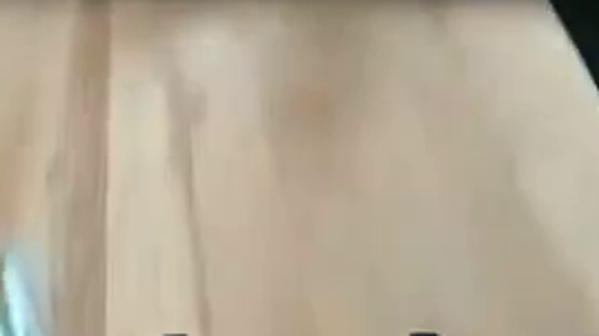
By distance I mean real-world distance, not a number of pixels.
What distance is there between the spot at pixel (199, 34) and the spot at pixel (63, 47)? Looks like 93 millimeters.
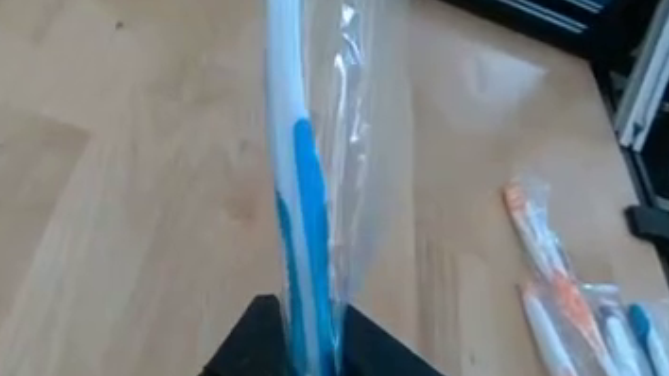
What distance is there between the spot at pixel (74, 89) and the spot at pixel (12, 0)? Looks like 78 millimeters.
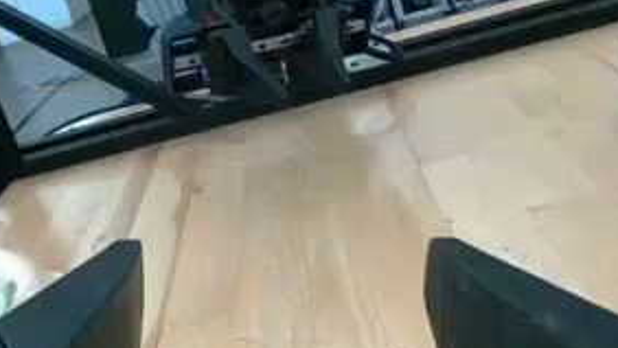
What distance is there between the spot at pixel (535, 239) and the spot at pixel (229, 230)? Looks like 215 millimeters.
